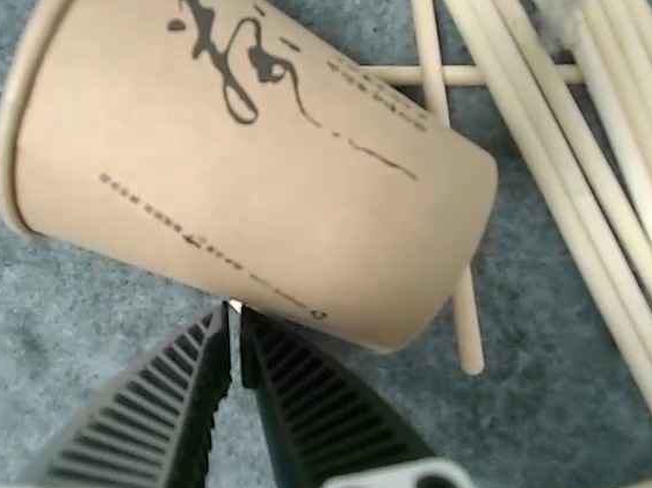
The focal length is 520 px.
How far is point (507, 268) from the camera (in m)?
0.14
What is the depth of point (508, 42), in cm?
13.5
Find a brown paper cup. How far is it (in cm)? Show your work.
Pixel: (252, 167)
Opposite edges: (10, 69), (485, 223)
Size in pixels = √((485 − 10)² + (223 − 69)²) = 499 px
Physical size ≈ 9.3 cm
Depth = focal length × physical size ÷ size in pixels = 520 × 9.3 ÷ 499 = 9.7 cm
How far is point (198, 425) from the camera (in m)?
0.10
